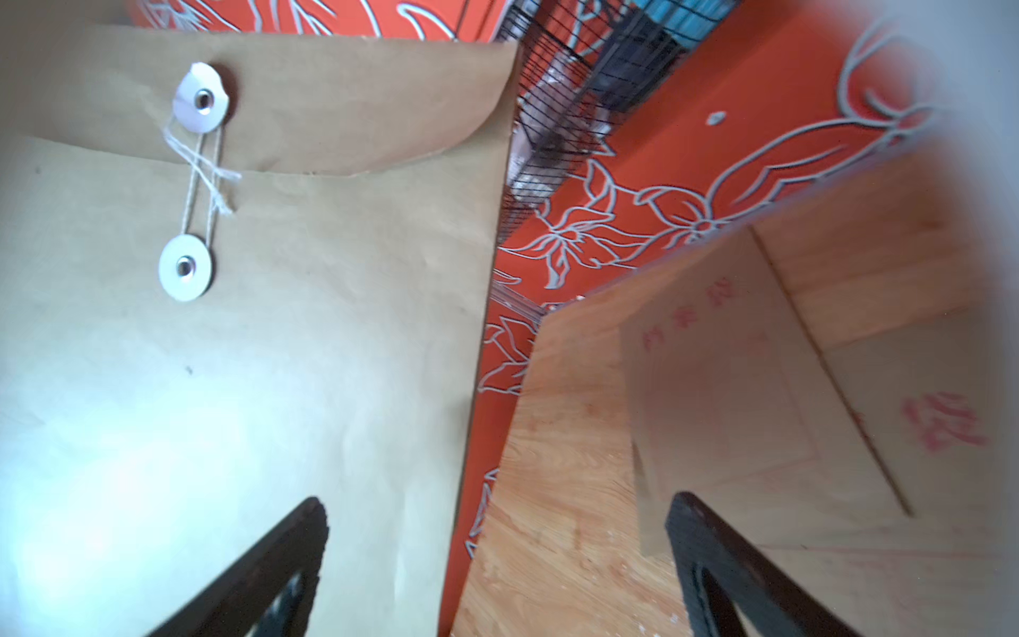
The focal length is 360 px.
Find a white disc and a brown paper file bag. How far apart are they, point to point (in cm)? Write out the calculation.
White disc: pixel (186, 259), depth ≈ 17.6 cm
Brown paper file bag: pixel (182, 416), depth ≈ 16.9 cm
Offset across the image ≈ 7.1 cm
Depth offset = 17.6 − 16.9 = 0.7 cm
Straight-line distance = √(offset across the image² + depth offset²) = √(7.1² + 0.7²) = 7.1 cm
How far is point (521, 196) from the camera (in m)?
0.411
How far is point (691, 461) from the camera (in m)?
0.405
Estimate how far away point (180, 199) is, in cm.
18.0
